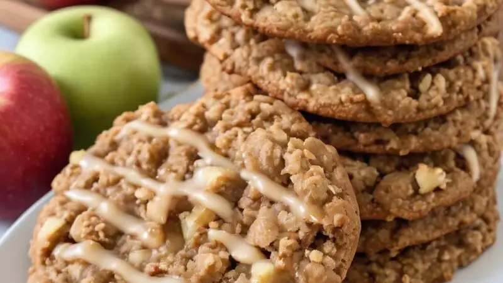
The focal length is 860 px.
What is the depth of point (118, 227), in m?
0.28
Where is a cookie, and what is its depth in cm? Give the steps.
Pixel: (430, 222)
Endpoints: (357, 251), (494, 192)
Size in pixels = √((494 − 357)² + (251 − 192)²) = 149 px
Real size ≈ 5.1 cm
Depth = focal length × real size / size in pixels = 860 × 5.1 / 149 = 29.4 cm
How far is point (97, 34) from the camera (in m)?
0.39
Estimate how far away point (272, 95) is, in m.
0.29
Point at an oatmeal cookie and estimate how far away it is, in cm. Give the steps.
Pixel: (401, 53)
Endpoints: (309, 58), (497, 32)
Size in pixels = √((497 − 309)² + (58 − 32)²) = 190 px
Real size ≈ 6.2 cm
Depth = focal length × real size / size in pixels = 860 × 6.2 / 190 = 28.1 cm
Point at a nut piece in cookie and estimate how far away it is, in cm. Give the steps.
Pixel: (430, 178)
Endpoints: (415, 174), (446, 182)
Size in pixels = √((446 − 415)² + (182 − 174)²) = 32 px
Real size ≈ 1.1 cm
Depth = focal length × real size / size in pixels = 860 × 1.1 / 32 = 29.6 cm
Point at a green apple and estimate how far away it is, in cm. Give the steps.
Pixel: (94, 63)
Endpoints: (45, 16), (137, 106)
Size in pixels = √((137 − 45)² + (106 − 16)²) = 129 px
Real size ≈ 5.8 cm
Depth = focal length × real size / size in pixels = 860 × 5.8 / 129 = 38.7 cm
